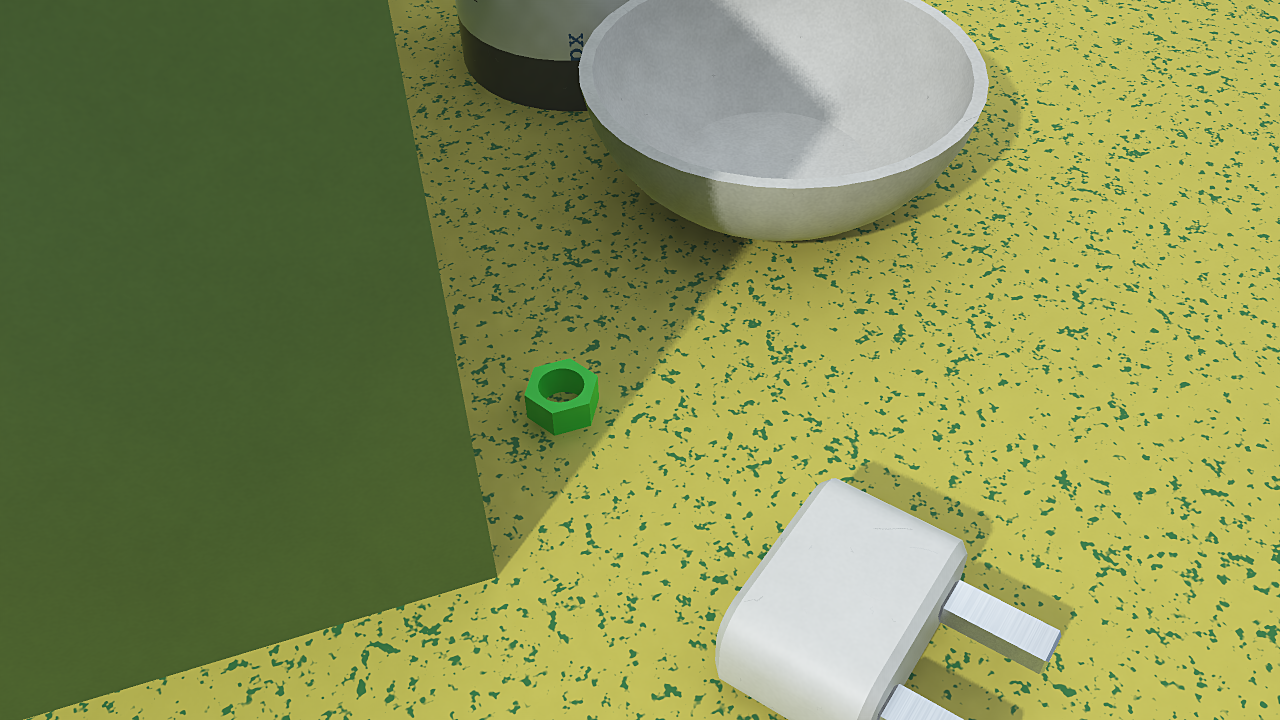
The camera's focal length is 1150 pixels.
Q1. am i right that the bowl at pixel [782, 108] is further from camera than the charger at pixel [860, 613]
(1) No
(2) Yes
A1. (2) Yes

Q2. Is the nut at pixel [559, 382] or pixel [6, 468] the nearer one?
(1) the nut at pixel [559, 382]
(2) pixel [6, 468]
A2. (2) pixel [6, 468]

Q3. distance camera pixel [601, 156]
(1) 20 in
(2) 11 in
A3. (2) 11 in

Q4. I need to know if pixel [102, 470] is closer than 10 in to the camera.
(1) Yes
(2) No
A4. (1) Yes

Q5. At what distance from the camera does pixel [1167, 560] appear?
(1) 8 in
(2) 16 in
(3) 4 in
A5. (1) 8 in

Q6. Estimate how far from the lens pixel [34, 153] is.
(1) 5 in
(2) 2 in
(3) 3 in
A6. (1) 5 in

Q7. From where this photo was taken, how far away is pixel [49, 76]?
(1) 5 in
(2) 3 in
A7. (1) 5 in

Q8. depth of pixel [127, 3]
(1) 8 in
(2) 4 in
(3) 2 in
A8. (2) 4 in

